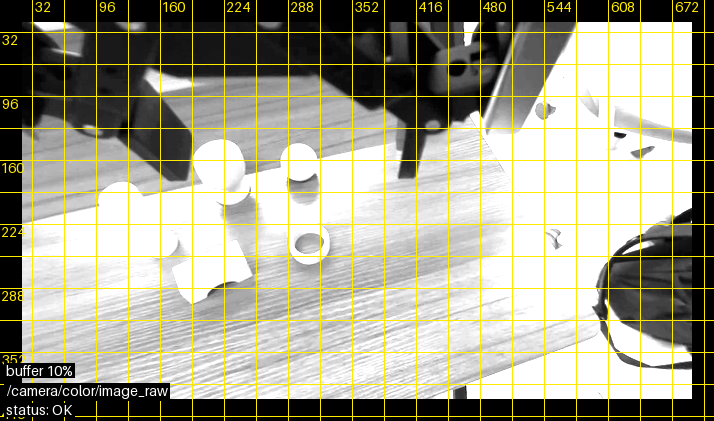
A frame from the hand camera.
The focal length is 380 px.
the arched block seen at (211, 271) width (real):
3.3 cm.
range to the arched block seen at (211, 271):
35.3 cm.
